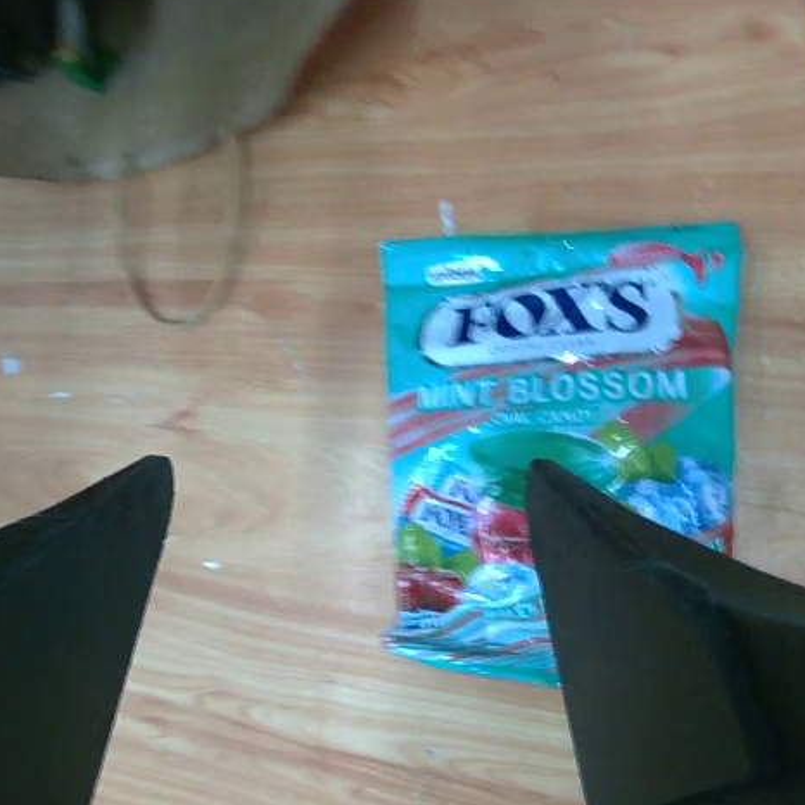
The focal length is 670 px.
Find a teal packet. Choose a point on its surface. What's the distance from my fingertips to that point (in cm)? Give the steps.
Where the fingertips would meet: pixel (345, 476), depth ≈ 14.9 cm
Teal packet: pixel (574, 349), depth ≈ 24.0 cm
Ahead = object depth − fingertip depth = 24.0 − 14.9 = 9.1 cm
Right of the fingertips ≈ 7.8 cm
Down from the fingertips ≈ -3.3 cm
Straight-line distance = √(ahead² + right² + down²) = √(9.1² + 7.8² + (-3.3)²) = 12.4 cm
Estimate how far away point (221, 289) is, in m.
0.324
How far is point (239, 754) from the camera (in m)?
0.304
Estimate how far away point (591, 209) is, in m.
0.266
